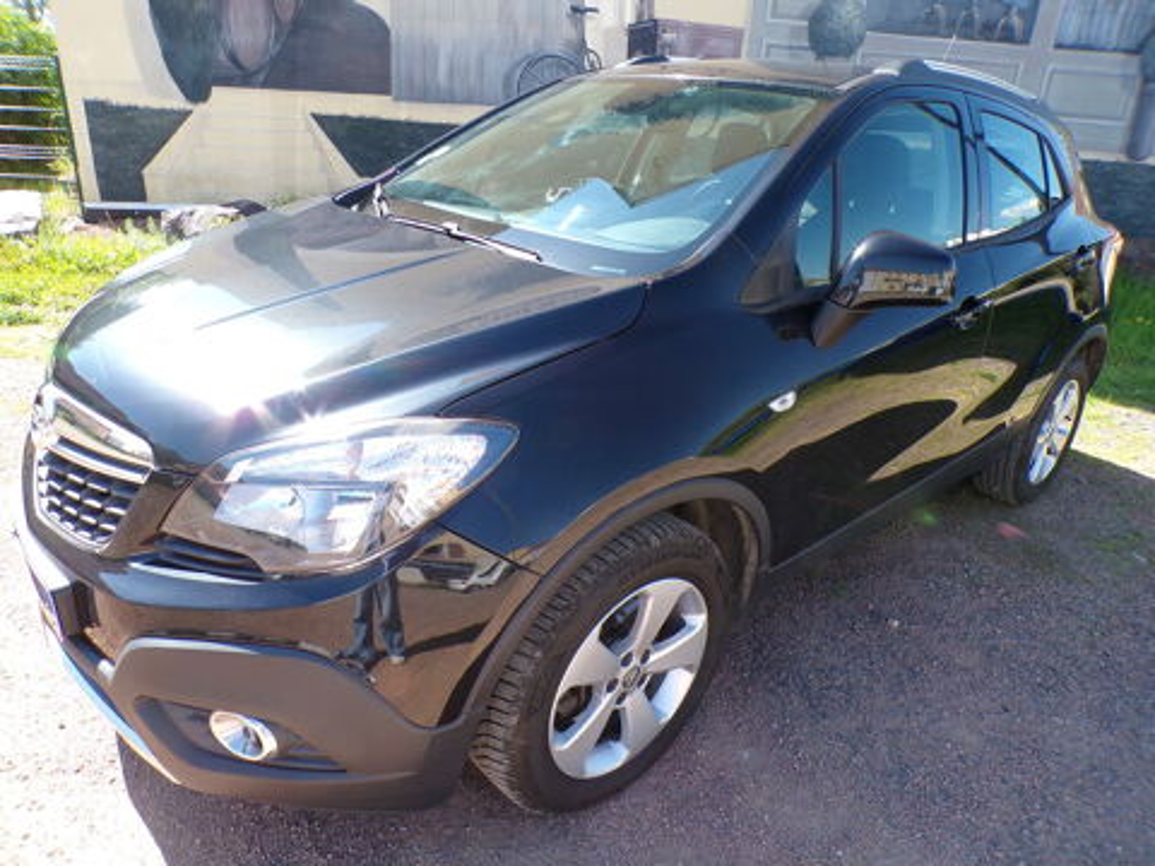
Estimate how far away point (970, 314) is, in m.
2.250
